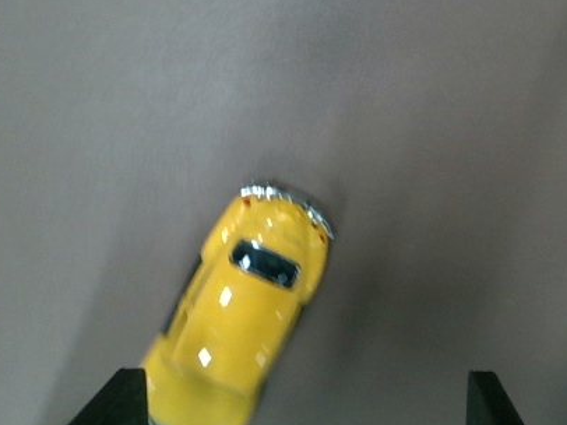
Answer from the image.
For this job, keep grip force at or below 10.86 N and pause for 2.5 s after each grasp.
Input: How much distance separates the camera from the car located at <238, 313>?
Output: About 7.2 inches.
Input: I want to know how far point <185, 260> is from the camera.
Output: About 8.6 inches.
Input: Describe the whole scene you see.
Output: A glossy yellow toy car with a dark window and a silver bumper sits at an angle, running off toward the lower left. The grey surface around it is otherwise empty, with soft shadows across it. Two dark gripper tips show at the bottom edge, and the image is somewhat blurry.
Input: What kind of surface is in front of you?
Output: It is a plain, smooth-looking grey surface with soft shadows.
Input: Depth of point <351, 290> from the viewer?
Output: About 8.6 inches.
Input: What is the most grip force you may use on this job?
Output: 10.86 N
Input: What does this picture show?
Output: It shows a shiny yellow toy car on a plain grey surface, with the dark tips of your gripper at the bottom edge.
